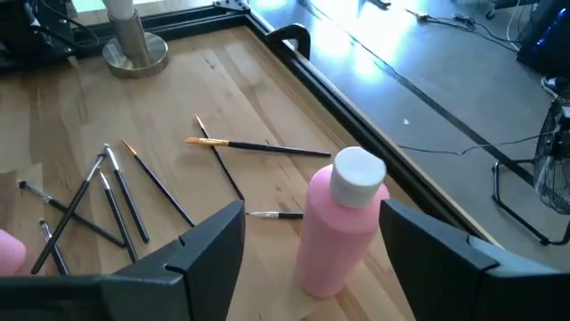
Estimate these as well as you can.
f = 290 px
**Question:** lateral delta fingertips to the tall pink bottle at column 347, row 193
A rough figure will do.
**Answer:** Right by 0.02 m.

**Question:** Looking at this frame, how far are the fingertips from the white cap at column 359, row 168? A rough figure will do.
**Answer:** Approximately 0.05 m.

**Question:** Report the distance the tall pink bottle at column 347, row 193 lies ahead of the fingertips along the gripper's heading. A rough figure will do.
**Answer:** Approximately 0.04 m.

